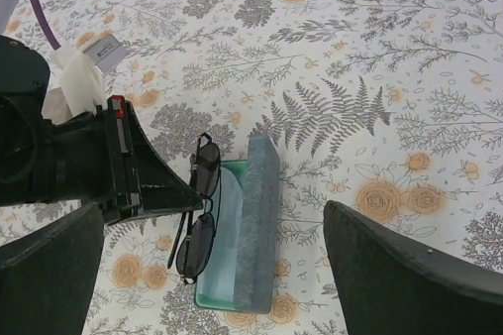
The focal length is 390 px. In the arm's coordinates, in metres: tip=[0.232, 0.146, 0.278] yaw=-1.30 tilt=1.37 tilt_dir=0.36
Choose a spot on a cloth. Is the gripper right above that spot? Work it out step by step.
Cloth: at (364, 43)
Spot straight below the gripper: (326, 302)
Error right in the image ≈ 0.084 m
Error up in the image ≈ 0.285 m
Image right, in the arm's axes = (cos(yaw), sin(yaw)) = (cos(-1.30), sin(-1.30)) = (0.267, -0.964)
Image up, in the arm's axes = (-sin(yaw), cos(yaw)) = (0.964, 0.267)
Move = error right · image right + error up · image up = 0.084 · (0.267, -0.964) + 0.285 · (0.964, 0.267) = (0.297, -0.005) m
Target = tip + move = (0.232, 0.146) + (0.297, -0.005) = (0.529, 0.141) m
Distance to move = √(0.297² + (-0.005)²) = 0.297 m
Lined up (within 0.02 m)? 0.297 ≥ 0.02, so no
